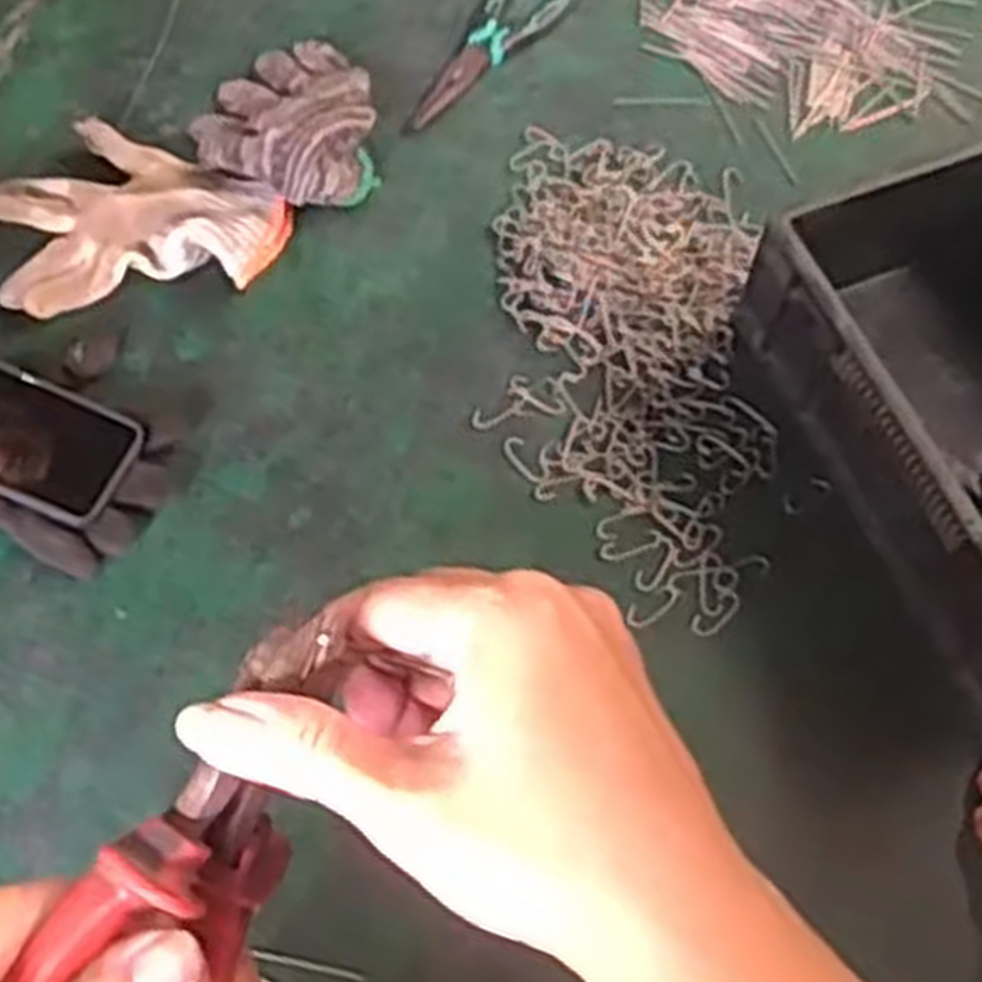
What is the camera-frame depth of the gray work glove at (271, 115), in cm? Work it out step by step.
Edges: (190, 125), (375, 124)
Real size parallel to the image plane ≈ 13.7 cm
Size in pixels = √((375 − 190)² + (125 − 124)²) = 185 px
Focal length ≈ 1330 px
Depth = focal length × real size ÷ size in pixels = 1330 × 13.7 ÷ 185 = 98.5 cm
